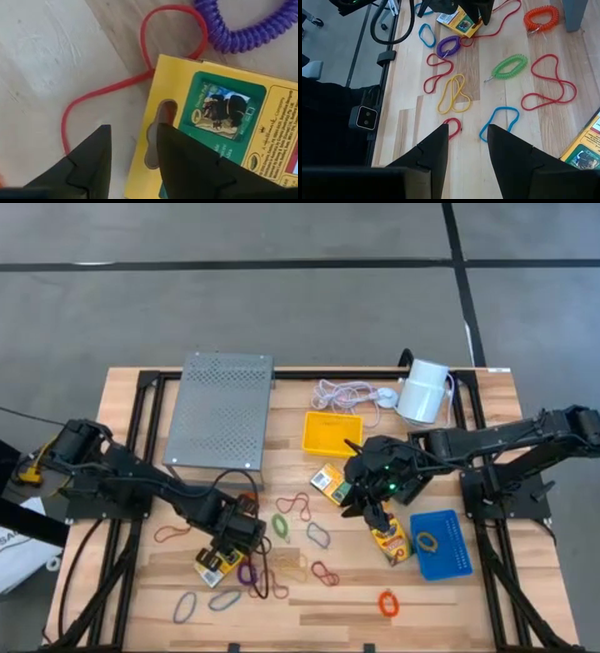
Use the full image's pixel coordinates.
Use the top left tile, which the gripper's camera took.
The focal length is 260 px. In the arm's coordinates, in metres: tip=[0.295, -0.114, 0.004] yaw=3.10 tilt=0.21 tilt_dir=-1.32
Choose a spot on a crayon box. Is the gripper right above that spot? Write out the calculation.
Crayon box: pixel (246, 140)
Going straight down, the gripper lands at: (136, 128)
Gap right in the picture ≈ 0.049 m
Gap up in the picture ≈ -0.005 m
Picture right, in the arm's axes = (cos(yaw), sin(yaw)) = (cos(3.10), sin(3.10)) = (-0.999, 0.042)
Picture up, in the arm's axes = (-sin(yaw), cos(yaw)) = (-0.042, -0.999)
Move = gap right × picture right + gap up × picture up = 0.049 × (-0.999, 0.042) + (-0.005) × (-0.042, -0.999) = (-0.049, 0.007) m
Target = tip + move = (0.295, -0.114) + (-0.049, 0.007) = (0.246, -0.107) m
Length of the move = √((-0.049)² + 0.007²) = 0.049 m
Lined up (within 0.02 m)? 0.049 ≥ 0.02, so no
